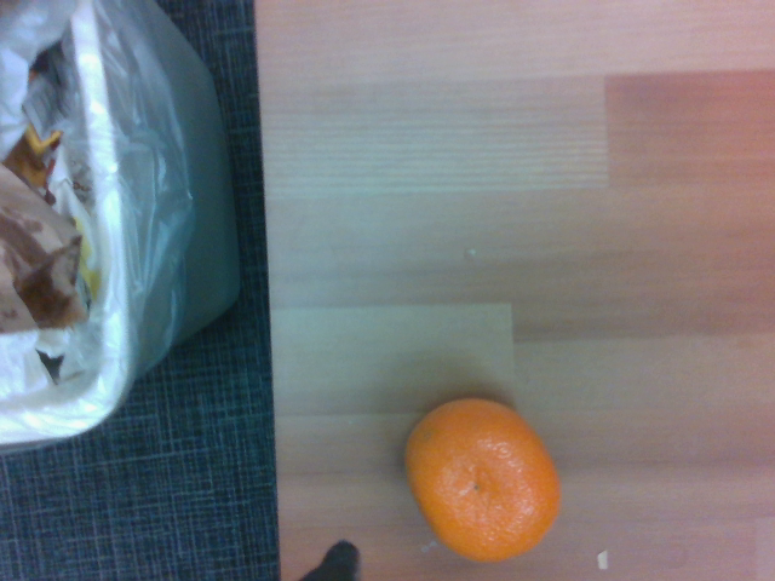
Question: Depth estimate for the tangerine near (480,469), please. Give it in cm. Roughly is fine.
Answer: That's 24 cm.

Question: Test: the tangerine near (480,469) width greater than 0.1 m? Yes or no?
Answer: No

